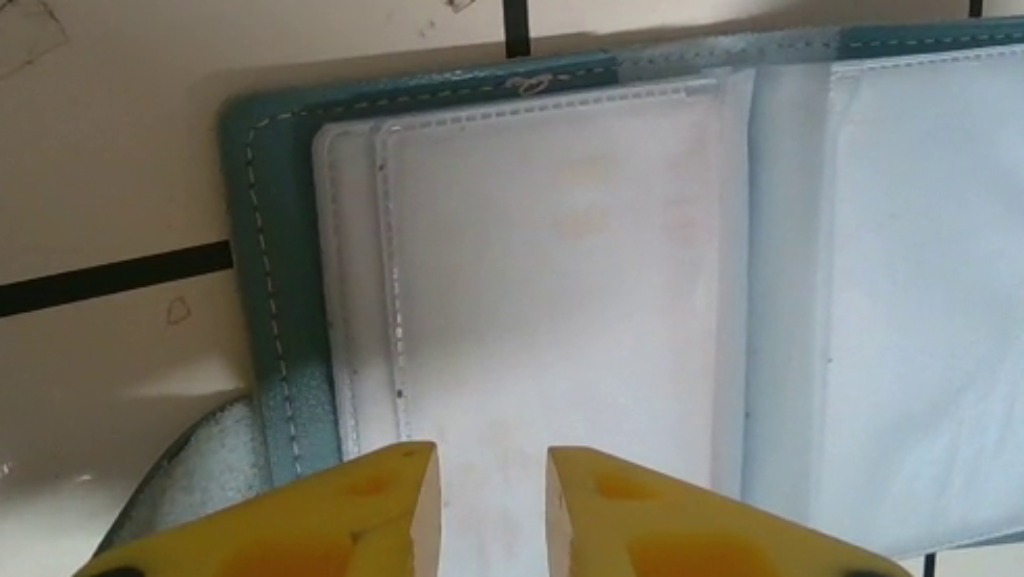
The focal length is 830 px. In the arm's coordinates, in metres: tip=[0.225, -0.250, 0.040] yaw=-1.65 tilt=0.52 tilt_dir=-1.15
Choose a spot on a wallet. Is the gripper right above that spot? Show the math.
Wallet: at (810, 273)
Spot straight below the gripper: (410, 391)
Gap right in the image ≈ 0.071 m
Gap up in the image ≈ 0.009 m
Image right, in the arm's axes = (cos(yaw), sin(yaw)) = (cos(-1.65), sin(-1.65)) = (-0.079, -0.997)
Image up, in the arm's axes = (-sin(yaw), cos(yaw)) = (0.997, -0.079)
Move = gap right × image right + gap up × image up = 0.071 × (-0.079, -0.997) + 0.009 × (0.997, -0.079) = (0.003, -0.071) m
Target = tip + move = (0.225, -0.250) + (0.003, -0.071) = (0.228, -0.321) m
Length of the move = √(0.003² + (-0.071)²) = 0.071 m
Lined up (within 0.02 m)? 0.071 ≥ 0.02, so no
